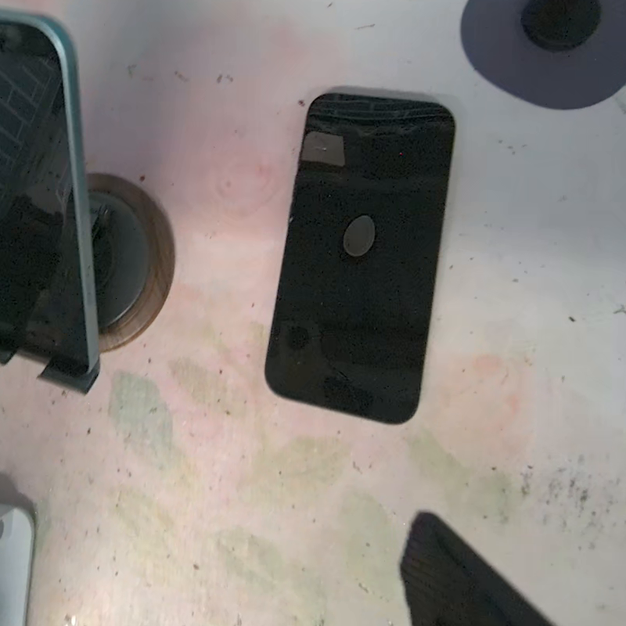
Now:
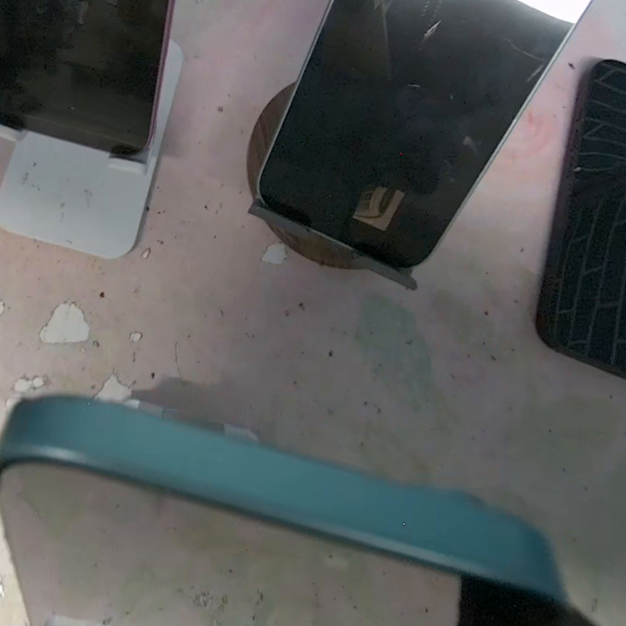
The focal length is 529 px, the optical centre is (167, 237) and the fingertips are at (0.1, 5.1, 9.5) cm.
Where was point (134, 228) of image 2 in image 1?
out of view
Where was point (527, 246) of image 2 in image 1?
[258, 300]
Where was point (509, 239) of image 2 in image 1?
[241, 297]
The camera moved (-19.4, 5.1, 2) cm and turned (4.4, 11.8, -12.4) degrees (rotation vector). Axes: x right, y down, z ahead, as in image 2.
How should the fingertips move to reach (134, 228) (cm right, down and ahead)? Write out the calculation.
Match in image 1: out of view, so can't triangulate
Estimated depth ≈ 24.5 cm
Right of the camera = (x − centre x) × depth / focal length = (134 − 167) × 24.5 / 529 = -1.5 cm
Down from the camera = (y − centre y) × depth / focal length = (228 − 237) × 24.5 / 529 = -0.4 cm
From the fingertips = (right, down, depth) − fingertips = (-1.5, -0.4, 24.5) − (0.1, 5.1, 9.5) = (-1.6, -5.5, 15.0) cm
If I closed now, would that point be between the fingertips? no
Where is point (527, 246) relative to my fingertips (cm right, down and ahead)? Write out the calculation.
Match in image 1: (258, 300)
Lens distortion: small
Corrected for the turn = (258, 300) rotated by (-4.4, -11.8, 12.4) degrees = (129, 347)
Shift in x = 129 − 527 = -398 px
Pixels from centre = 129 − 167 = -38 px
Depth = (focal length × move right − pixels from centre × move ahead) / shift = (529 × (-19.4) − (-38) × 2) / (-398) = (-10262.6 − (-76)) / (-398) = -10186.6 / (-398) = 25.6 cm
Right of the camera = (x − centre x) × depth / focal length = (527 − 167) × 25.6 / 529 = 17.4 cm
Down from the camera = (y − centre y) × depth / focal length = (246 − 237) × 25.6 / 529 = 0.4 cm
From the fingertips = (right, down, depth) − fingertips = (17.4, 0.4, 25.6) − (0.1, 5.1, 9.5) = (17.3, -4.7, 16.1) cm
If I closed now, would that point be between the fingertips? no
